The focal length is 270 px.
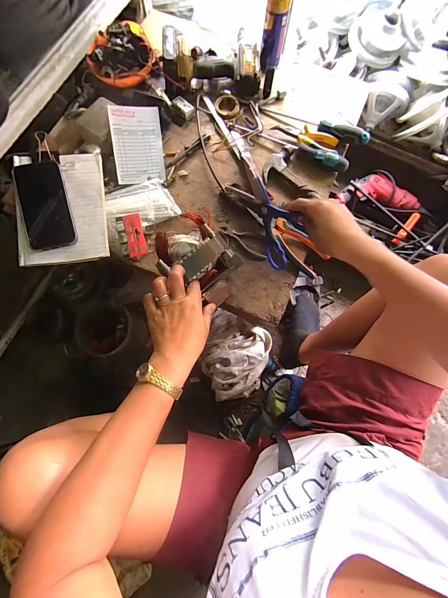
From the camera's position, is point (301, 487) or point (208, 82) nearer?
point (301, 487)

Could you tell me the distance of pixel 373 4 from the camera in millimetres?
686

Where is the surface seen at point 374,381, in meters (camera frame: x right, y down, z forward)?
(0.258, 0.141, 0.467)

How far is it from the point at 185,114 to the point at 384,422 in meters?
0.736

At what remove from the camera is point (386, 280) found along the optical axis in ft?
1.200

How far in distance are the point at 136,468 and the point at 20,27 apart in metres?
0.764

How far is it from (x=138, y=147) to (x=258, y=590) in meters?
0.680

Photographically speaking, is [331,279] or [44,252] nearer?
[44,252]

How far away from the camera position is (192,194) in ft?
1.913

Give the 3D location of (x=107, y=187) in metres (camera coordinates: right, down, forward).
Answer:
(-0.243, -0.234, 0.570)

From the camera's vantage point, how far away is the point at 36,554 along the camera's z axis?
0.821ft

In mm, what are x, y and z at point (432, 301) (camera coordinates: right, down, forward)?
(253, 2, 331)

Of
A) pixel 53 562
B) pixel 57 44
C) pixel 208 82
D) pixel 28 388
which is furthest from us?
pixel 28 388

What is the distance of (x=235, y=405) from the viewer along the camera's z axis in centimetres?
79.2

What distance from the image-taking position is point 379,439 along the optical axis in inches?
16.76

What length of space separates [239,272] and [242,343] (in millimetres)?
260

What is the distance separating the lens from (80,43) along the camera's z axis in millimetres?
586

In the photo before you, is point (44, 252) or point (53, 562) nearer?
point (53, 562)

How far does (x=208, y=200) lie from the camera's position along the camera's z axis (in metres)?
0.581

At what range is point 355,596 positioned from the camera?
0.188 metres

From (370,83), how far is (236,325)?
2.421ft

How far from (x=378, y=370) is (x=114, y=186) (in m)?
0.621

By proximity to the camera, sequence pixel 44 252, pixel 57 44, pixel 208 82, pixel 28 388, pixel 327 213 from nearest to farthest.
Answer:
1. pixel 327 213
2. pixel 44 252
3. pixel 57 44
4. pixel 208 82
5. pixel 28 388
